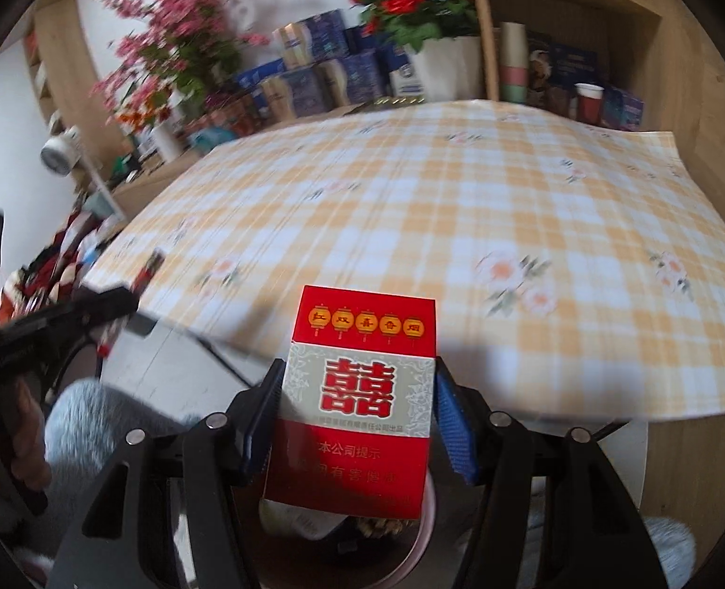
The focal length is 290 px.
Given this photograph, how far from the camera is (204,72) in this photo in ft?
2.486

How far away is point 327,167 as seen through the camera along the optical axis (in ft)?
1.280

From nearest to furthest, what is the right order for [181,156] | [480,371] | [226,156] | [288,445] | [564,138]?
[288,445] → [480,371] → [564,138] → [226,156] → [181,156]

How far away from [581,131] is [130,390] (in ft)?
5.117

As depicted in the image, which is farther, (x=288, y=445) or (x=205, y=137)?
(x=205, y=137)

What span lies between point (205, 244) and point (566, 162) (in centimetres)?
50.1

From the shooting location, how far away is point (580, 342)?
0.507ft

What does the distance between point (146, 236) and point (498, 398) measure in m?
0.573

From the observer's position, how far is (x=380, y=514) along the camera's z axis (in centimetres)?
8.0

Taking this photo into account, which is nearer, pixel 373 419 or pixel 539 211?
pixel 373 419

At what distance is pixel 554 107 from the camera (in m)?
0.445

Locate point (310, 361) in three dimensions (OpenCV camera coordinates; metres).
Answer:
(-0.019, 0.025, 0.105)

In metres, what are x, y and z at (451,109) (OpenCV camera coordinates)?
(0.182, -0.372, 0.479)

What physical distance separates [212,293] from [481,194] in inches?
11.62

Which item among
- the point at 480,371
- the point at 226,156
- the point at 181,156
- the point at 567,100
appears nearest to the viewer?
the point at 480,371

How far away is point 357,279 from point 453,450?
171mm

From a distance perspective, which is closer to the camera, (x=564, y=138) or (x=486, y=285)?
(x=486, y=285)

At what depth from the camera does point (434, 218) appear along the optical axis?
264 mm

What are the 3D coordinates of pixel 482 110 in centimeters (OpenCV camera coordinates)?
(24.2, -36.8, 45.8)

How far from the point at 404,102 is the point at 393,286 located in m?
0.708

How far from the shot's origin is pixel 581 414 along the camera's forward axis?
4.96 inches

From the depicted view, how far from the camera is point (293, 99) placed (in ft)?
2.436

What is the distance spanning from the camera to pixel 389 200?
0.980ft
